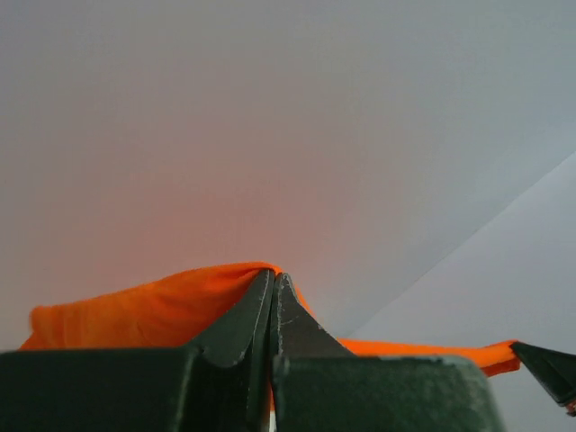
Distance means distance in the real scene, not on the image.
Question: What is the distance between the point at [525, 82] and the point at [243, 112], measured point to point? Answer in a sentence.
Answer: Between the point at [525, 82] and the point at [243, 112], the distance is 42.1 cm.

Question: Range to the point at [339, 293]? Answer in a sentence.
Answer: Along the camera's viewing axis, the point at [339, 293] is 78.0 cm out.

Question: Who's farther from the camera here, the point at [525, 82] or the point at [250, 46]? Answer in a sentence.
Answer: Between the point at [525, 82] and the point at [250, 46], the greater distance from the camera belongs to the point at [525, 82].

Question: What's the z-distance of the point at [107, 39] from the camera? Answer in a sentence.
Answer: Measured from the camera, the point at [107, 39] is 24.6 cm away.

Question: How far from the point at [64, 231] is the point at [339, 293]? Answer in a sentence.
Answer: The 3D distance between the point at [339, 293] and the point at [64, 231] comes to 56.7 cm.

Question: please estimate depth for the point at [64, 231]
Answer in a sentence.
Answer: In camera coordinates, the point at [64, 231] has a depth of 34.4 cm.

